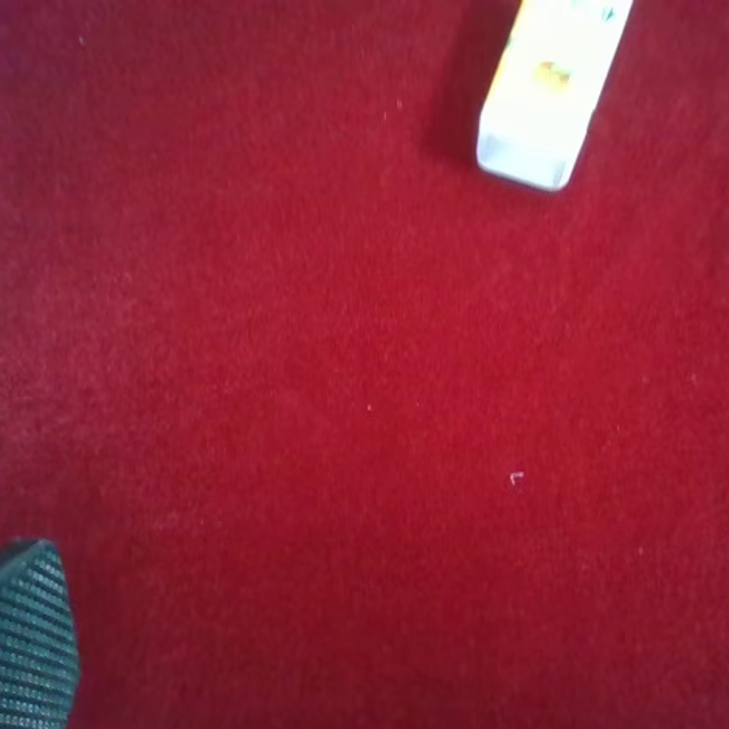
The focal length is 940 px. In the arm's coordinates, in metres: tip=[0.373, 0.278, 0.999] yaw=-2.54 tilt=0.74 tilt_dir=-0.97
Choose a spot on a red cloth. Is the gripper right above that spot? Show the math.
Red cloth: pixel (256, 348)
Spot straight below the gripper: (446, 663)
Offset right in the picture ≈ -0.075 m
Offset up in the picture ≈ 0.128 m
Picture right, in the arm's axes = (cos(yaw), sin(yaw)) = (cos(-2.54), sin(-2.54)) = (-0.824, -0.566)
Picture up, in the arm's axes = (-sin(yaw), cos(yaw)) = (0.566, -0.824)
Move = offset right × picture right + offset up × picture up = -0.075 × (-0.824, -0.566) + 0.128 × (0.566, -0.824) = (0.134, -0.063) m
New position = tip + move = (0.373, 0.278) + (0.134, -0.063) = (0.507, 0.215) m
Distance to move = √(0.134² + (-0.063)²) = 0.148 m
Lined up (within 0.02 m)? 0.148 ≥ 0.02, so no
